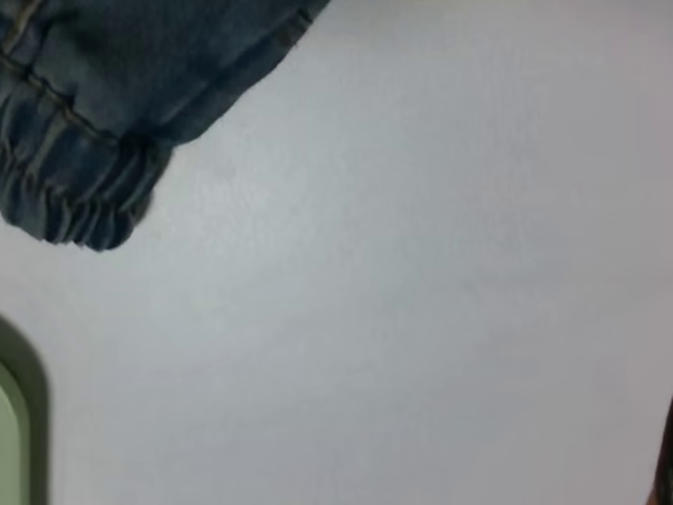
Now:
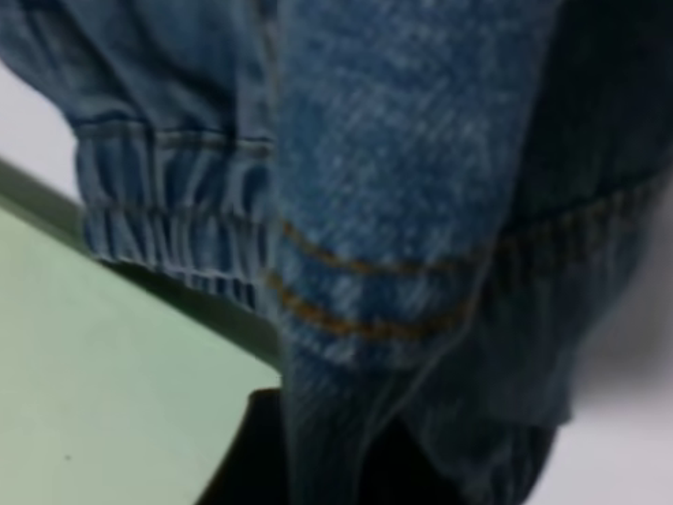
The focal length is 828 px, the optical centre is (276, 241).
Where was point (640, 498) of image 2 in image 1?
[270, 353]
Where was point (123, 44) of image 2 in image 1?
out of view
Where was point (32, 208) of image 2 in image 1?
out of view
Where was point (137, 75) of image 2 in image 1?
out of view
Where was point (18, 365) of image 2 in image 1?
out of view
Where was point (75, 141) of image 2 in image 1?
out of view
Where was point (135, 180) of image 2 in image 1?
out of view
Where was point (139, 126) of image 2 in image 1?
out of view
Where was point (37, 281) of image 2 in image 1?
out of view
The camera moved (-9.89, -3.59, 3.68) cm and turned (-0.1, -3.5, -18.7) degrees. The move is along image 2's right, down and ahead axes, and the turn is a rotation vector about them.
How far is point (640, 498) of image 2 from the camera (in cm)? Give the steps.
Match in image 1: (270, 353)
Lens distortion: small
Corrected for the turn = (270, 353) rotated by (0.1, 3.5, 18.7) degrees = (284, 352)
Disparity in x = 284 - 640 = -356 px
Pixels from centre = 284 - 276 = 8 px
Depth = (focal length * move right - pixels from centre * move ahead) / disparity = (828 * (-9.89) - 8 * 3.68) / (-356) = (-8188.92 - 29.44) / (-356) = -8218.36 / (-356) = 23.1 cm
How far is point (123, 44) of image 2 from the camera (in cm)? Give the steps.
Match in image 1: out of view, so can't triangulate
Depth ≈ 23.5 cm
